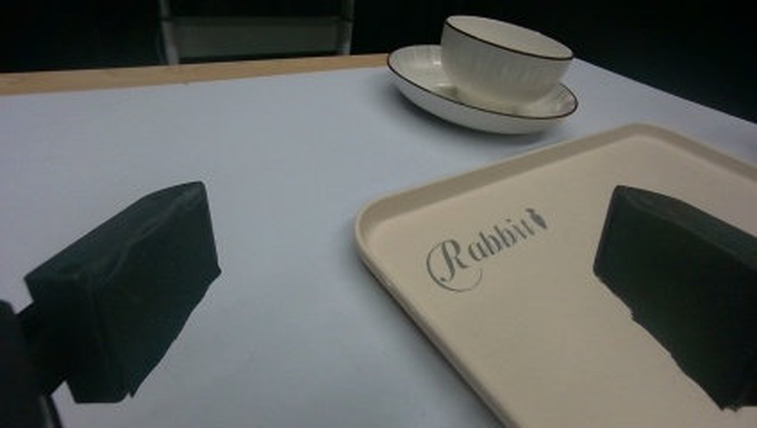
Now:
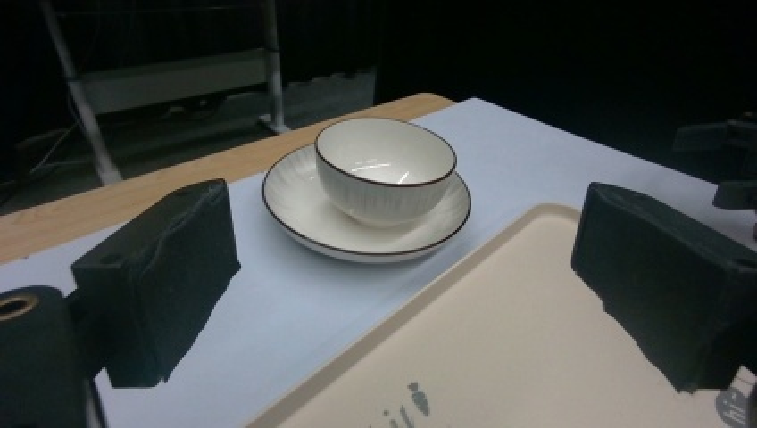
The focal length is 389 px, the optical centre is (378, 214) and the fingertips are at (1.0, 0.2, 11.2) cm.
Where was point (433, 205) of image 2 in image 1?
[547, 89]
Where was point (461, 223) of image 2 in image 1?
[569, 111]
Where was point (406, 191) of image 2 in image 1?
[530, 61]
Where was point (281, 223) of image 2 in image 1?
[405, 81]
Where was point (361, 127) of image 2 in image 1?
[483, 22]
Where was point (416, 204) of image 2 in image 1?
[537, 78]
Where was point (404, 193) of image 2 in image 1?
[529, 63]
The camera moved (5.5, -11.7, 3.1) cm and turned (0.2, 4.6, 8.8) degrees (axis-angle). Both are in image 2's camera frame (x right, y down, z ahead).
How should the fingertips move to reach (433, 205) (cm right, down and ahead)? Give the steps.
Match in image 1: (547, 89)
Lens distortion: small
Without the rotation = (547, 89) rotated by (-0.2, -4.6, -8.8) degrees = (491, 73)
Disparity in y = 73 − 205 = -132 px
Pixels from centre = 73 − 214 = -141 px
Depth = (focal length × move down − pixels from centre × move ahead) ÷ disparity = (389 × (-11.7) − (-141) × 3.1) ÷ (-132) = (-4551.3 − (-437.1)) ÷ (-132) = -4114.2 ÷ (-132) = 31.2 cm
Right of the camera = (x − centre x) × depth ÷ focal length = (433 − 378) × 31.2 ÷ 389 = 4.4 cm
Down from the camera = (y − centre y) × depth ÷ focal length = (205 − 214) × 31.2 ÷ 389 = -0.7 cm
Offset = (right, down, depth) − fingertips = (4.4, -0.7, 31.2) − (1.0, 0.2, 11.2) = (3.4, -0.9, 20.0) cm
Between the fingers? no
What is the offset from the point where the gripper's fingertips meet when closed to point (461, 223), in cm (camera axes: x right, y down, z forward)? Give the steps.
Match in image 1: (569, 111)
Lens distortion: small
Without the rotation = (569, 111) rotated by (-0.2, -4.6, -8.8) degrees = (515, 91)
Disparity in y = 91 − 223 = -132 px
Pixels from centre = 91 − 214 = -123 px
Depth = (focal length × move down − pixels from centre × move ahead) ÷ disparity = (389 × (-11.7) − (-123) × 3.1) ÷ (-132) = (-4551.3 − (-381.3)) ÷ (-132) = -4170 ÷ (-132) = 31.6 cm
Right of the camera = (x − centre x) × depth ÷ focal length = (461 − 378) × 31.6 ÷ 389 = 6.7 cm
Down from the camera = (y − centre y) × depth ÷ focal length = (223 − 214) × 31.6 ÷ 389 = 0.7 cm
Offset = (right, down, depth) − fingertips = (6.7, 0.7, 31.6) − (1.0, 0.2, 11.2) = (5.7, 0.5, 20.4) cm
Between the fingers? no
